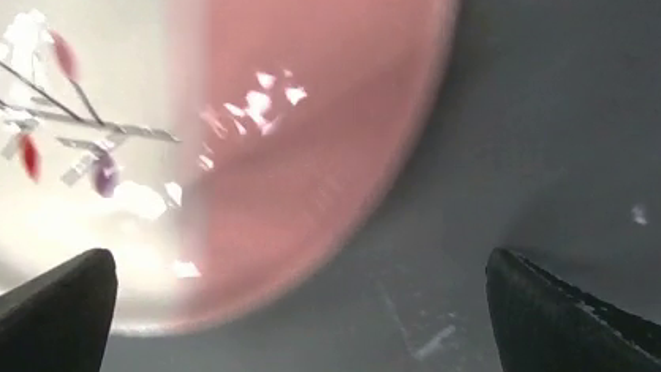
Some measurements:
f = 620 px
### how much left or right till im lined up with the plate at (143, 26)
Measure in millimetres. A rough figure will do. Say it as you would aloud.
Forty millimetres to the left

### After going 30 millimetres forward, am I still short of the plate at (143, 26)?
Yes

